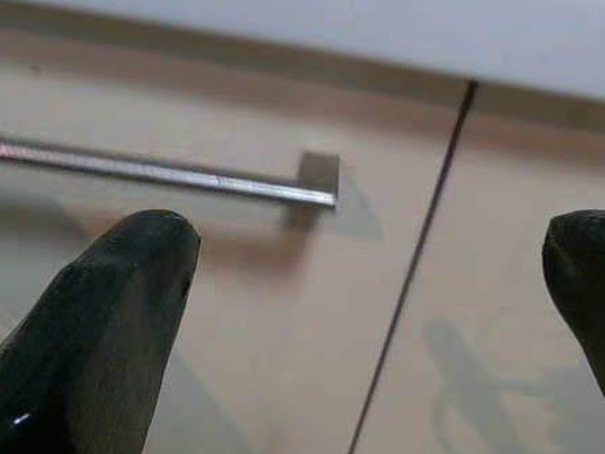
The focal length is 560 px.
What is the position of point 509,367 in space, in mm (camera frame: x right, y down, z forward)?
(107, 72, 288)

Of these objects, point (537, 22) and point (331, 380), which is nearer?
point (537, 22)

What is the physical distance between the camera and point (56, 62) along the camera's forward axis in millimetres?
198

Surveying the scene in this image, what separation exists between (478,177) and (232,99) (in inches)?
4.00

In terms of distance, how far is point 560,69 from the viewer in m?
0.179

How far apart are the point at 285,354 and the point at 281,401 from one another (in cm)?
4.0

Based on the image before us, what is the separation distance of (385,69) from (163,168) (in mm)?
90

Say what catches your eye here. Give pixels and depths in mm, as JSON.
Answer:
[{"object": "drawer handle", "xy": [104, 162], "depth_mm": 207}]

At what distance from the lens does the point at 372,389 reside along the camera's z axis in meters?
0.306

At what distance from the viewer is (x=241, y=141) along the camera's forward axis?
0.215 metres

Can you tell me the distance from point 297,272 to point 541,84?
5.19 inches

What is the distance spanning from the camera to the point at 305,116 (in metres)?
0.207

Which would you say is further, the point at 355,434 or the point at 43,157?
the point at 355,434

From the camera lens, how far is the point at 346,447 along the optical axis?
341 mm

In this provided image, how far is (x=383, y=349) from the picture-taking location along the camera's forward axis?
0.938 feet

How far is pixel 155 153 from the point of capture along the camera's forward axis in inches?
8.65

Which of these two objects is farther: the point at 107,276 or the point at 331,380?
the point at 331,380

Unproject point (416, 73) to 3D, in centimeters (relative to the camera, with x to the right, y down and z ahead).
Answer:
(4.0, -5.5, 19.3)
